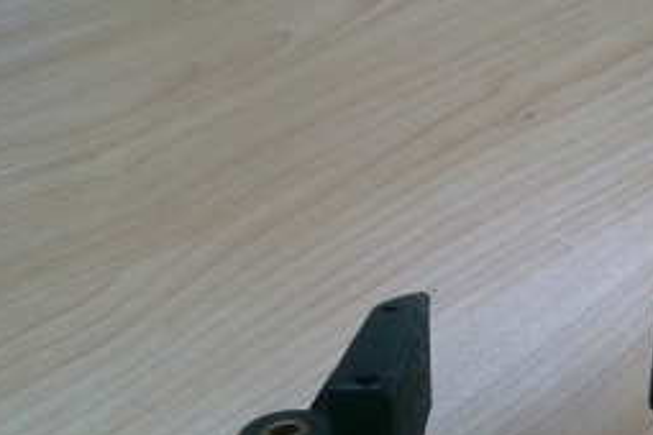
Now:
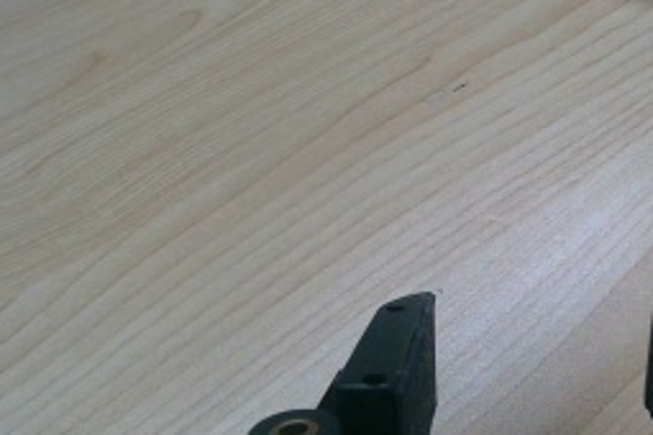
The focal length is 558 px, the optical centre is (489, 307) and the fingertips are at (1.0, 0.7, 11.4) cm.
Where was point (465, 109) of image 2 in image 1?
[533, 136]
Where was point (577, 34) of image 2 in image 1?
[638, 75]
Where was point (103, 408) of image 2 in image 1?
[193, 384]
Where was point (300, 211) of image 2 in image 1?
[378, 218]
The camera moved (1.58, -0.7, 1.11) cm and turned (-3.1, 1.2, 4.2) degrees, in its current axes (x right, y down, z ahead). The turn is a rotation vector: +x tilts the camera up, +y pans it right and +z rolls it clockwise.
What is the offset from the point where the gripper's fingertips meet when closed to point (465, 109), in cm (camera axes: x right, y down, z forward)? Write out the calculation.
In image 1: (533, 136)
Lens distortion: small
Corrected for the turn = (533, 136) rotated by (3.1, -1.2, -4.2) degrees = (508, 100)
Shift in x = 508 − 465 = 43 px
Pixels from centre = 508 − 489 = 19 px
Depth = (focal length × move right − pixels from centre × move ahead) / shift = (558 × 1.58 − 19 × 1.11) / 43 = (881.64 − 21.09) / 43 = 860.55 / 43 = 20.0 cm
Right of the camera = (x − centre x) × depth / focal length = (465 − 489) × 20.0 / 558 = -0.9 cm
Down from the camera = (y − centre y) × depth / focal length = (109 − 307) × 20.0 / 558 = -7.1 cm
Offset = (right, down, depth) − fingertips = (-0.9, -7.1, 20.0) − (1.0, 0.7, 11.4) = (-1.9, -7.8, 8.6) cm
If I closed now, would that point be between the fingertips? no
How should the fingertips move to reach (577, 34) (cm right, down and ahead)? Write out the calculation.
In image 1: (638, 75)
Lens distortion: small
Corrected for the turn = (638, 75) rotated by (3.1, -1.2, -4.2) degrees = (610, 30)
Shift in x = 610 − 577 = 33 px
Pixels from centre = 610 − 489 = 121 px
Depth = (focal length × move right − pixels from centre × move ahead) / shift = (558 × 1.58 − 121 × 1.11) / 33 = (881.64 − 134.31) / 33 = 747.33 / 33 = 22.6 cm
Right of the camera = (x − centre x) × depth / focal length = (577 − 489) × 22.6 / 558 = 3.6 cm
Down from the camera = (y − centre y) × depth / focal length = (34 − 307) × 22.6 / 558 = -11.1 cm
Offset = (right, down, depth) − fingertips = (3.6, -11.1, 22.6) − (1.0, 0.7, 11.4) = (2.6, -11.8, 11.2) cm
If I closed now, would that point be between the fingertips? no
